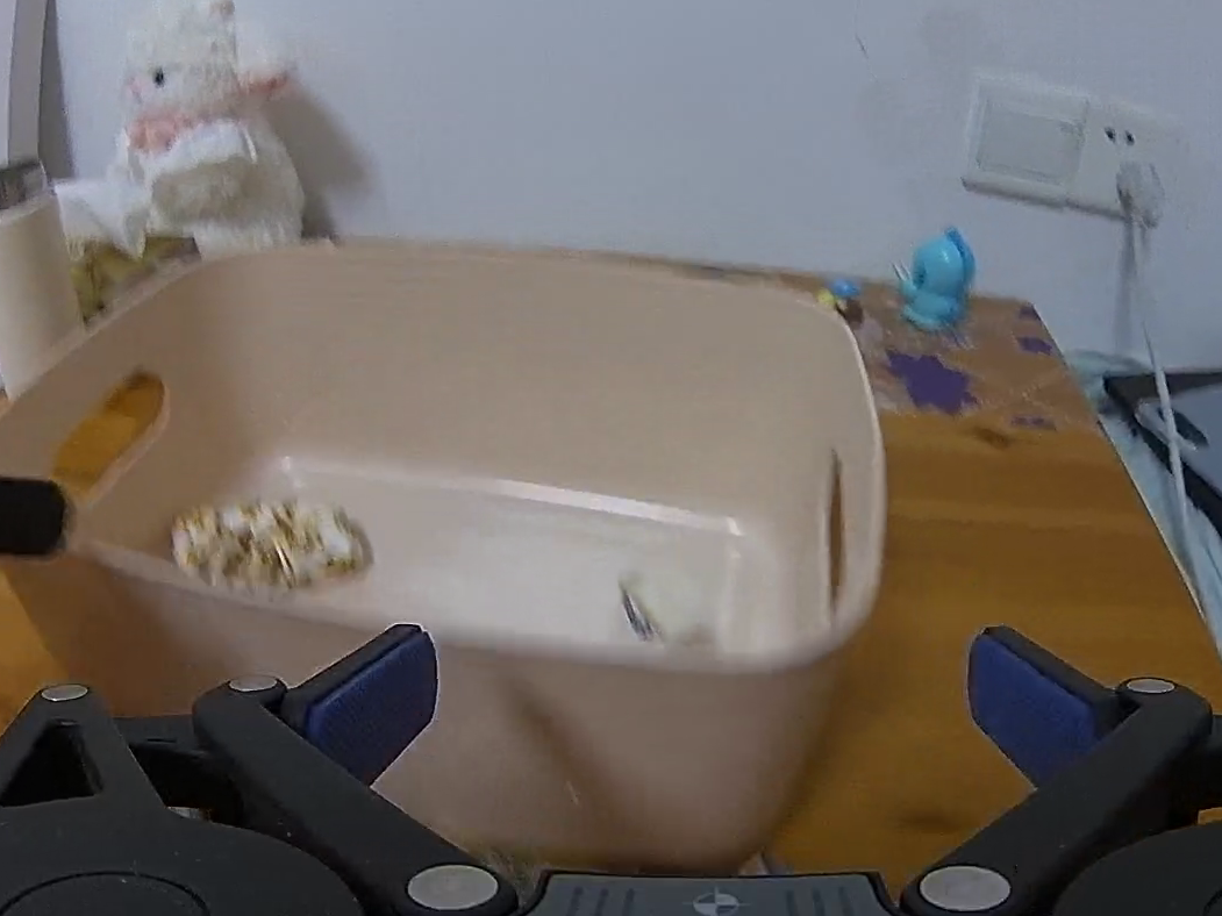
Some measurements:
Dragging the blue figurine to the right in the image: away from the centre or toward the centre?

away from the centre

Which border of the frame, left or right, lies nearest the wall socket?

right

